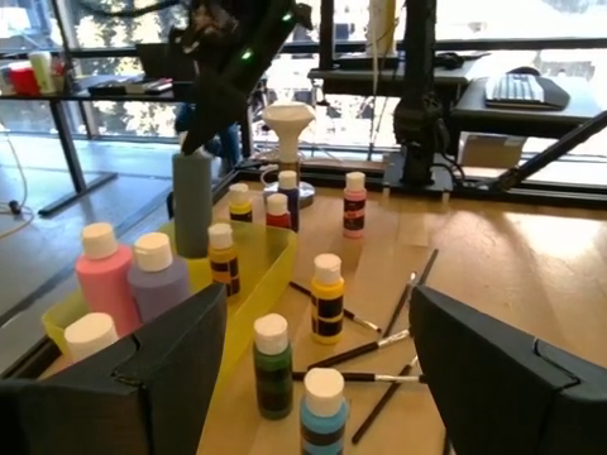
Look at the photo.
**Question:** At what distance from the camera does the grey bottle at (x=192, y=202) appear, in meters?
**Answer:** 0.50

**Question:** At what distance from the camera does the point at (x=209, y=173) appear, in meters?
**Answer:** 0.51

**Question:** Which is the closer of the two, the point at (x=84, y=195) or the point at (x=15, y=127)?
**Answer:** point at (x=84, y=195)

**Question:** Compute the depth of the point at (x=105, y=54) in camera coordinates. Answer in meters.
**Answer:** 3.46

